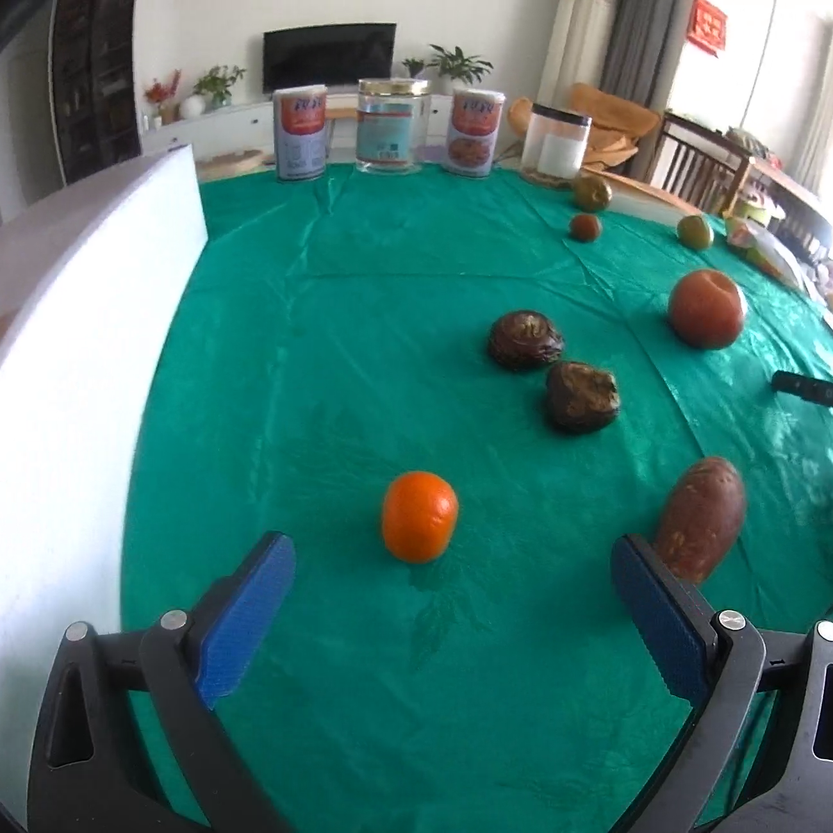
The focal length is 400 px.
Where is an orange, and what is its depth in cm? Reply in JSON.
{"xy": [419, 507], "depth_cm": 13.4}
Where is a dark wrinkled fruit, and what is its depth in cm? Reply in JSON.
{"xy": [583, 400], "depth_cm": 18.7}
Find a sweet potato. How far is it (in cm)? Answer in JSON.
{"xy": [704, 510], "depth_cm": 14.0}
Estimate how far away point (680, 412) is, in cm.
22.2
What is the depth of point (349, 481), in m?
0.168
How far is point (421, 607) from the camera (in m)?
0.139
